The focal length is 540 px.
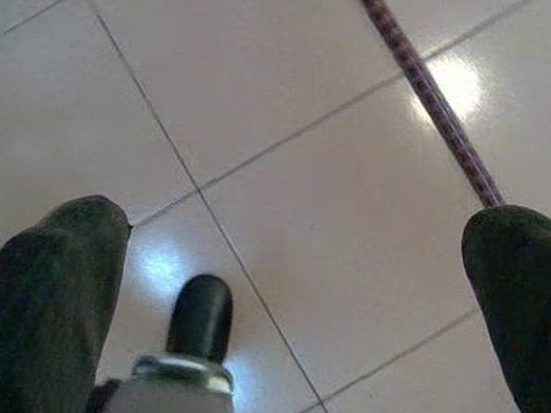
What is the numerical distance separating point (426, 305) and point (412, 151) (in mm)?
179

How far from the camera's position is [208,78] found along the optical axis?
62.1 cm

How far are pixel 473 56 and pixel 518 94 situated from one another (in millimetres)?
69

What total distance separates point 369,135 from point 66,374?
0.58 metres

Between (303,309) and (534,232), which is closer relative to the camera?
(534,232)

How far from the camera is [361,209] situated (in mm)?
625

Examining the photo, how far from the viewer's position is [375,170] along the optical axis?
2.050 feet

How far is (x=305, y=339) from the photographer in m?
0.62

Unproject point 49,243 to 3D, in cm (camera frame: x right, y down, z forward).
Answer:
(-3.2, 0.5, 7.4)

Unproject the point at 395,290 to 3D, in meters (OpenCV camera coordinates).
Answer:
(0.138, 0.097, 0.625)

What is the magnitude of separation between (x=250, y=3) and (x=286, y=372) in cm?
43.2

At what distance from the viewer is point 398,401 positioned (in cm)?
62.2

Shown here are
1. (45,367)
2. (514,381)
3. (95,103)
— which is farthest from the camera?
(95,103)

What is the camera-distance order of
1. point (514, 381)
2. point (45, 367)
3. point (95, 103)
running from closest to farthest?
point (45, 367)
point (514, 381)
point (95, 103)

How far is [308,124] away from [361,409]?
335 mm

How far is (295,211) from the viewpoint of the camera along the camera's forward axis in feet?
2.05

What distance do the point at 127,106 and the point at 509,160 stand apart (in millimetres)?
449

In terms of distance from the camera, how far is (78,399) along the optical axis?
0.253 ft

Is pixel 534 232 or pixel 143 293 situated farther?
pixel 143 293

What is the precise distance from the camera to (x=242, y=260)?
0.62 meters

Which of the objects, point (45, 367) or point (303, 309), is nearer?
point (45, 367)

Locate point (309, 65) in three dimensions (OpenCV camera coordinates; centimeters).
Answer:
(4.0, -16.5, 62.3)

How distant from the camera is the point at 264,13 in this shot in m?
0.62
